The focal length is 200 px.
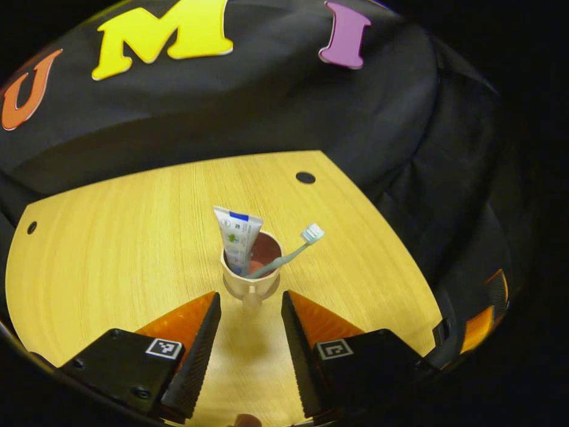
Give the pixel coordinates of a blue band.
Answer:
[239, 216]

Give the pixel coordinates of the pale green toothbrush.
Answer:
(280, 261)

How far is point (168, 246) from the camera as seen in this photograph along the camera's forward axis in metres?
0.304

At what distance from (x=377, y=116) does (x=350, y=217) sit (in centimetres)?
41.4

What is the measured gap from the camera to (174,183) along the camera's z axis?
0.391 m

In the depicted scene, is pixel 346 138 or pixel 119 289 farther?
pixel 346 138

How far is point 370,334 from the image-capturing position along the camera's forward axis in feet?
0.233

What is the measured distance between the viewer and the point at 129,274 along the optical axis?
9.84 inches

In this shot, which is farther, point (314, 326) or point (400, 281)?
point (400, 281)

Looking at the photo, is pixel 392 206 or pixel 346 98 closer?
pixel 346 98

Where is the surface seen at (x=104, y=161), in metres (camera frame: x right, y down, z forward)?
(-0.411, -0.147, 0.294)

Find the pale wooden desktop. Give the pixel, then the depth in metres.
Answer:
(111, 238), 0.280 metres

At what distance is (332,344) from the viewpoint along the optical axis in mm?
66

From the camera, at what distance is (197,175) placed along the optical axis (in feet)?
1.372

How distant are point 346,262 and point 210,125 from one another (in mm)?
428

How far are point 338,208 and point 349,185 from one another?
111 mm

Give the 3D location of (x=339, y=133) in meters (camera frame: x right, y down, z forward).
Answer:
(0.173, -0.272, 0.529)

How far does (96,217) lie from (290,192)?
469 mm

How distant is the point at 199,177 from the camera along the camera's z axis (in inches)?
16.39

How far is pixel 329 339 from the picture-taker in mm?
78
